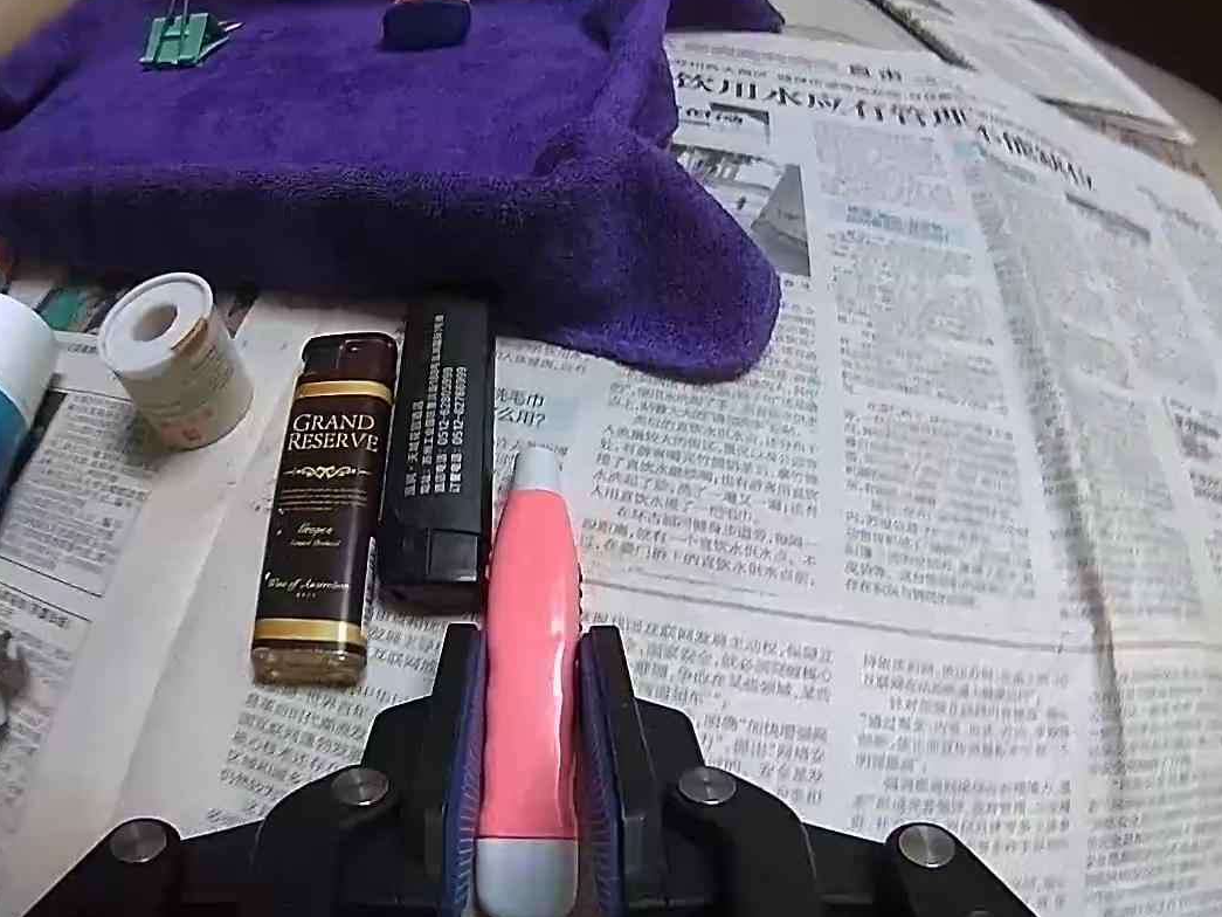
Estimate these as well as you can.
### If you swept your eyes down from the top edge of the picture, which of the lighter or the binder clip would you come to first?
the binder clip

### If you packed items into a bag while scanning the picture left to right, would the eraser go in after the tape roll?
yes

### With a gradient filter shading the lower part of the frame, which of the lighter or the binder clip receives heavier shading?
the lighter

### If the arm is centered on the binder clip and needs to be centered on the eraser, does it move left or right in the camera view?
right

